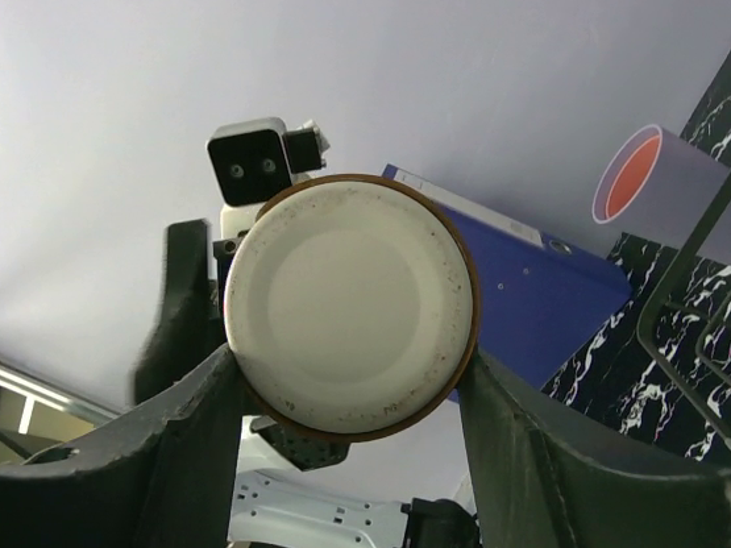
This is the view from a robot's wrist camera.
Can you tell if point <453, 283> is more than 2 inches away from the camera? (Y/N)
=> Y
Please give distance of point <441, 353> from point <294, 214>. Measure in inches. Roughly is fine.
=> The direct distance between point <441, 353> and point <294, 214> works out to 2 inches.
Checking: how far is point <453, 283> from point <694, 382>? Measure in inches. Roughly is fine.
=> Measured in 3D, the distance from point <453, 283> to point <694, 382> is 16 inches.
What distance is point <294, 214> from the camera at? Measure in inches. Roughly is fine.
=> The camera sees point <294, 214> at a depth of 5 inches.
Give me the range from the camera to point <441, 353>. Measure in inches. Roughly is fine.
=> Along the camera's viewing axis, point <441, 353> is 5 inches out.
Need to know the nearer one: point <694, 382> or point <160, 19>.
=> Comparing how far point <694, 382> and point <160, 19> are from the camera, the nearer is point <694, 382>.
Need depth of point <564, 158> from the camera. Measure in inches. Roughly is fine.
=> The estimated depth of point <564, 158> from the camera is 27 inches.
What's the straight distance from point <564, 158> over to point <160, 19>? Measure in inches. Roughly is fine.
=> The direct distance between point <564, 158> and point <160, 19> works out to 22 inches.
